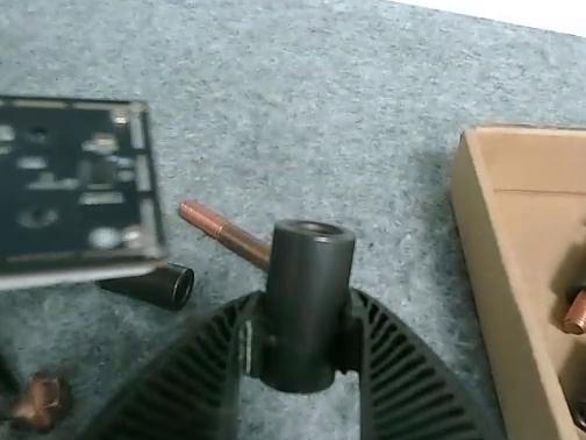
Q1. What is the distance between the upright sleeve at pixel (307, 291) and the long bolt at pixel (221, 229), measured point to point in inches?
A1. 5.0

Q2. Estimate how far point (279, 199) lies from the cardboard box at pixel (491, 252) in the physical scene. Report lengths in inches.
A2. 4.2

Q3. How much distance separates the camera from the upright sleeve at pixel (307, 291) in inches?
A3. 4.6

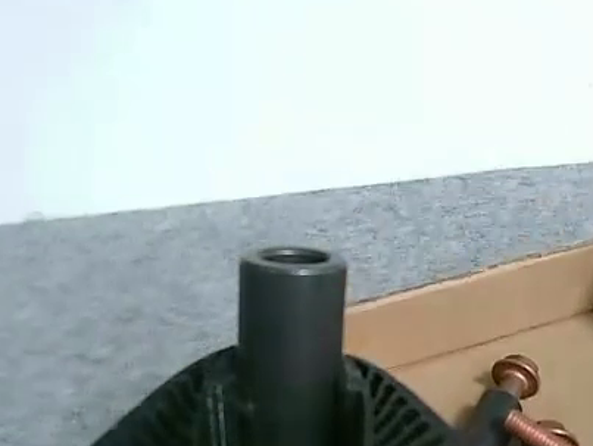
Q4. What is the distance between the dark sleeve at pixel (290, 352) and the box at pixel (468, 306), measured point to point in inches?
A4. 8.0

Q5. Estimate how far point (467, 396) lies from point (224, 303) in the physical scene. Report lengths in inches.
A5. 5.7

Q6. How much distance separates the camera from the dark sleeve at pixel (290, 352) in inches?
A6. 4.4

